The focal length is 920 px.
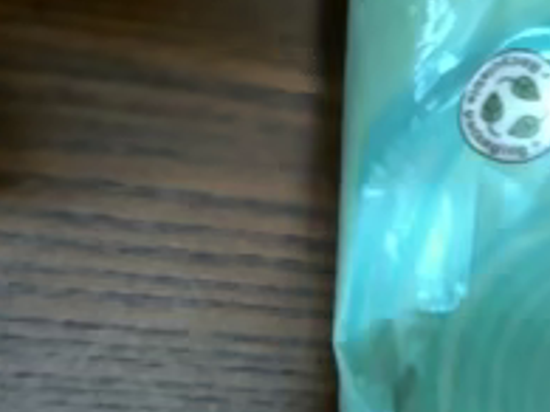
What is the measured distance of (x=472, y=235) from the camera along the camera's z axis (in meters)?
0.114

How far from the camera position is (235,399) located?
5.63 inches

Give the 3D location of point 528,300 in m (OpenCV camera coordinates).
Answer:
(0.032, 0.012, 0.115)

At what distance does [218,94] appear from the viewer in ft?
0.412

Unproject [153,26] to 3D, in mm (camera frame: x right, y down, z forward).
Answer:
(-16, -24, 121)

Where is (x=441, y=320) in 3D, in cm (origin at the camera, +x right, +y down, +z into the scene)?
(2.1, 1.4, 11.8)

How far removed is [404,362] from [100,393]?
0.047 metres

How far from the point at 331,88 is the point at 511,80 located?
0.092 feet

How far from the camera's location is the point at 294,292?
0.138m

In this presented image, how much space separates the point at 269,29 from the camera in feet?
0.405

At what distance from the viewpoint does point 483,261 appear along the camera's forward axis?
0.377 ft

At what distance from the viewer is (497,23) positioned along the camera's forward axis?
11.0 centimetres

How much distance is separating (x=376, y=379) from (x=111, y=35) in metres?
0.057

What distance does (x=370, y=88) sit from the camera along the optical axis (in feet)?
0.372

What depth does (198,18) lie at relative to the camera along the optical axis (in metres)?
0.121

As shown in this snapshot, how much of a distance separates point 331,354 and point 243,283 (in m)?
0.019
